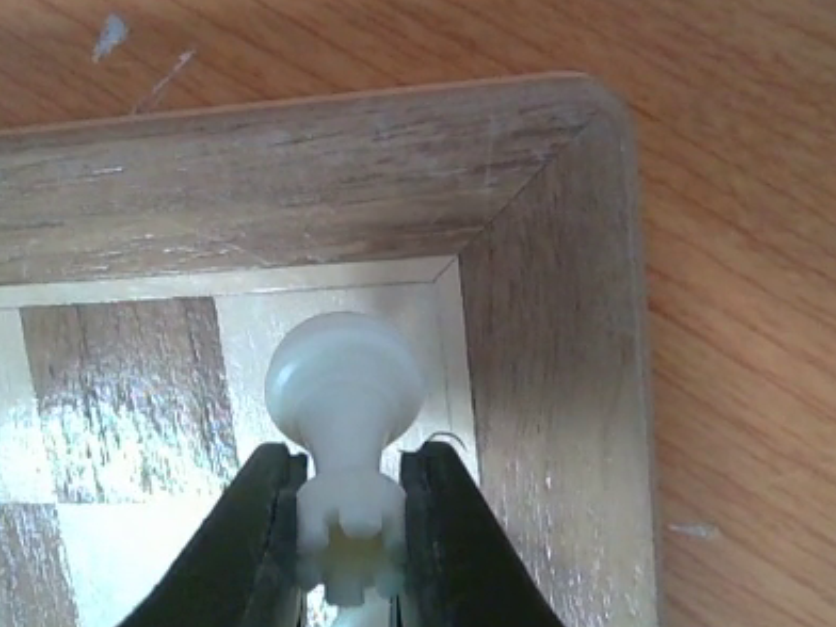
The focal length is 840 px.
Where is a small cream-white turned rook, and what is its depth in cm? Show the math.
Location: (344, 376)
Edge pixels: (344, 314), (344, 604)
Size in the image = 604 − 314 = 290 px
Real size ≈ 3.1 cm
Depth = focal length × real size / size in the image = 840 × 3.1 / 290 = 9.0 cm
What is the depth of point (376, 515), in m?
0.074
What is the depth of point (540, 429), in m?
0.107
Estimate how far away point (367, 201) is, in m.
0.106
